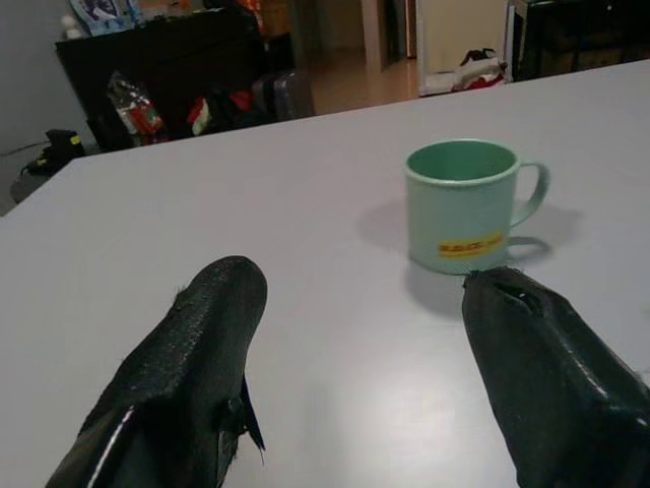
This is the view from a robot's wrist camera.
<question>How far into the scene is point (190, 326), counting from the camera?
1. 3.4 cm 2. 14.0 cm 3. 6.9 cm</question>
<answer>3</answer>
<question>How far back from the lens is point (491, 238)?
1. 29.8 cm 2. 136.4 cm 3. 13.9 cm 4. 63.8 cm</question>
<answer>1</answer>
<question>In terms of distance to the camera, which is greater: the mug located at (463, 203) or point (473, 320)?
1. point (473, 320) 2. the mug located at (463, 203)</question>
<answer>2</answer>
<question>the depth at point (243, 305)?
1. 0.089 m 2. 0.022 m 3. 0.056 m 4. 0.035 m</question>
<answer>1</answer>
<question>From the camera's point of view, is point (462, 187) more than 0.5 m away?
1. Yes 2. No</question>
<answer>2</answer>
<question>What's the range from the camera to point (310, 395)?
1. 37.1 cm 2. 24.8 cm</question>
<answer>2</answer>
